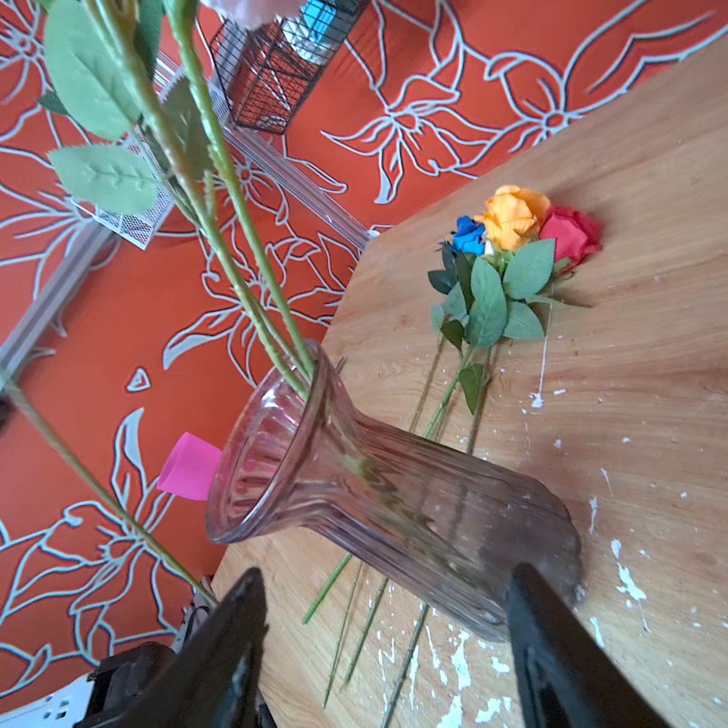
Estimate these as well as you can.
aim check on the vase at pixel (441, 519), tolerance 5 centimetres
Reply YES or NO. Answer: NO
Work out how far the vase is from the camera's viewpoint. Give it in centimeters. Use a full sentence. Answer: In this image, the depth of the vase is roughly 21.4 centimetres.
